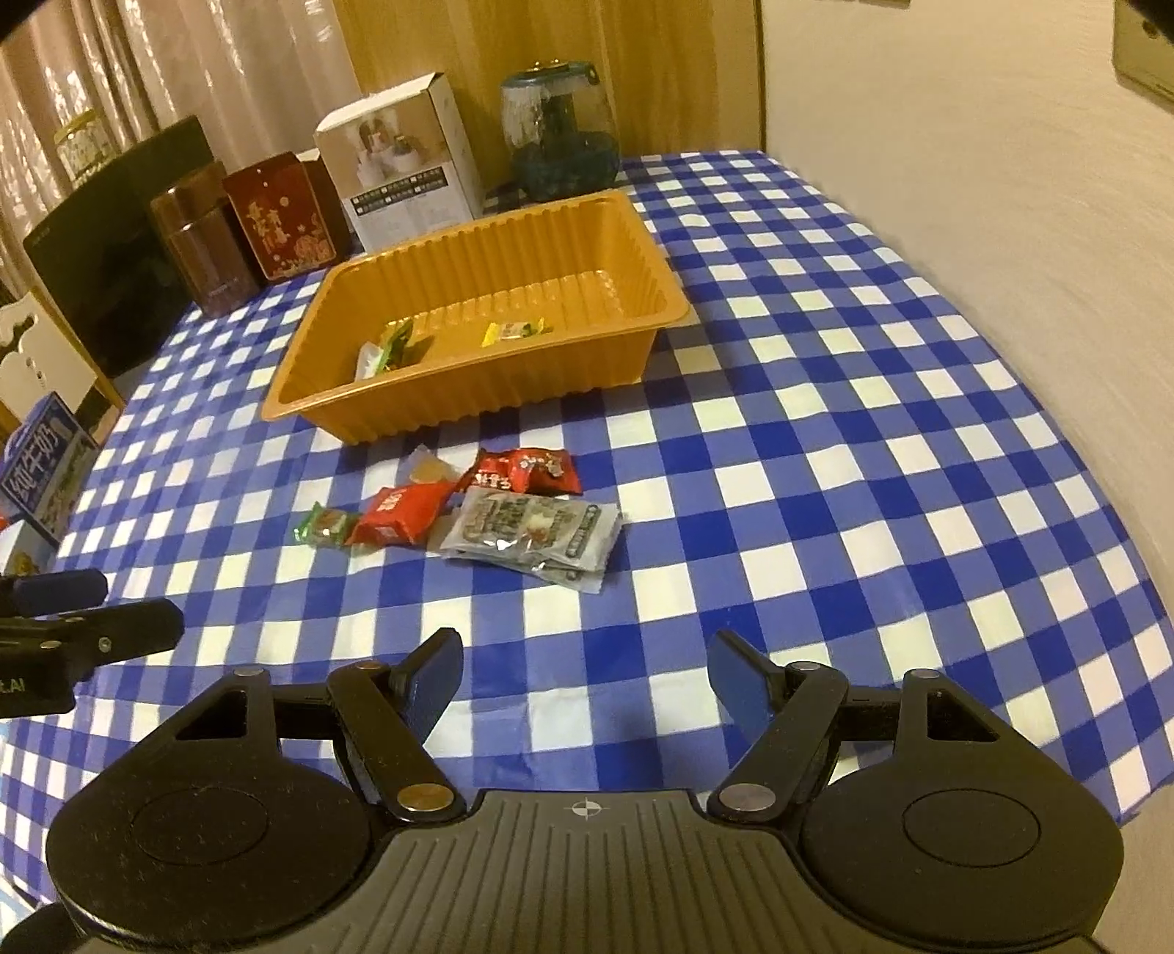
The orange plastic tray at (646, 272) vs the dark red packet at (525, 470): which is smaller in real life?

the dark red packet

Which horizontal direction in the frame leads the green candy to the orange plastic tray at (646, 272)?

right

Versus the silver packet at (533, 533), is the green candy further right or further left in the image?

left

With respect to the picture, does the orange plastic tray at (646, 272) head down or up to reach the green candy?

down

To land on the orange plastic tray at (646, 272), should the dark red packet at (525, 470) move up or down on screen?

up

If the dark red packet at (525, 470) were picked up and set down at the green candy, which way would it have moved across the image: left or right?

left

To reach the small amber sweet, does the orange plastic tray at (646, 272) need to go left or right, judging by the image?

left

